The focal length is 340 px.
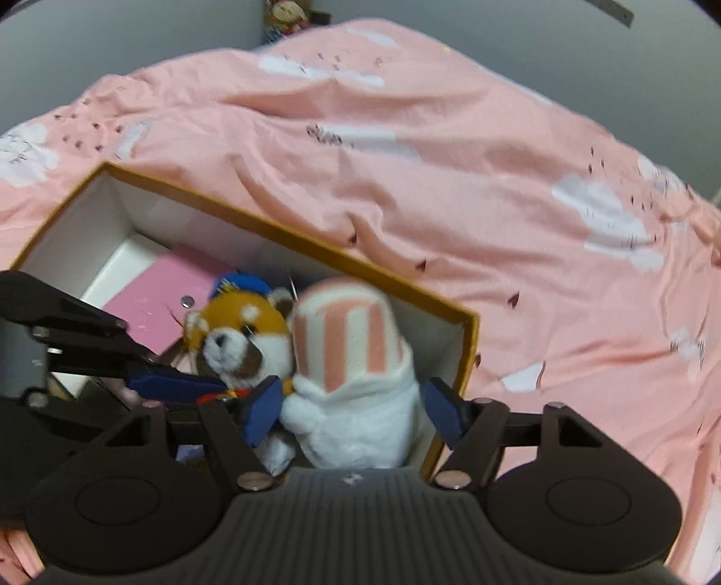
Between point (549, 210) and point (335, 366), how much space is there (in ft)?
1.076

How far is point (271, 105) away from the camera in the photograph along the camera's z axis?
1.228ft

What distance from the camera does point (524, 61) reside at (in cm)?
111.8

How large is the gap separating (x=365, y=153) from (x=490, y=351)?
23.4cm

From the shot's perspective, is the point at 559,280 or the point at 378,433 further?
the point at 559,280

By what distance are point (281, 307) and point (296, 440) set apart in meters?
0.080

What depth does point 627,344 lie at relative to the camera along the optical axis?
0.275 m

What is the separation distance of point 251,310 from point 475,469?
0.155 metres

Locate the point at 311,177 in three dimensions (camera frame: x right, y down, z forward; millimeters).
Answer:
(-46, -130, 329)

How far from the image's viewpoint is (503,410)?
0.286 ft

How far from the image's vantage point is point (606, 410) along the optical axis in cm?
19.2

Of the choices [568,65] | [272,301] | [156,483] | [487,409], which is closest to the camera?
[156,483]

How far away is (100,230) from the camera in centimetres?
22.1

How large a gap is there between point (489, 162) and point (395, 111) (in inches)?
5.29

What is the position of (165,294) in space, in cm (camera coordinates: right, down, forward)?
(-13.1, -0.6, 20.6)

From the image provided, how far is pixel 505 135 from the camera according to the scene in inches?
14.10

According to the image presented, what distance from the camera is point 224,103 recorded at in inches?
14.28

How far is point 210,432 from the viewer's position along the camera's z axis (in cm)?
7.5

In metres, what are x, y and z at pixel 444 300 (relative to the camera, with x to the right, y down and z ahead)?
(0.043, -0.002, 0.162)

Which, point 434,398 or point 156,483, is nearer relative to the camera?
point 156,483

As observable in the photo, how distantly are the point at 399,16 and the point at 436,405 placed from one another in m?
1.842

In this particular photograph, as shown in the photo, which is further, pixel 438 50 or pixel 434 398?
pixel 438 50

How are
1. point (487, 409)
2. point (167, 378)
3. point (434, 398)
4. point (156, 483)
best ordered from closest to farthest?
point (156, 483), point (487, 409), point (434, 398), point (167, 378)
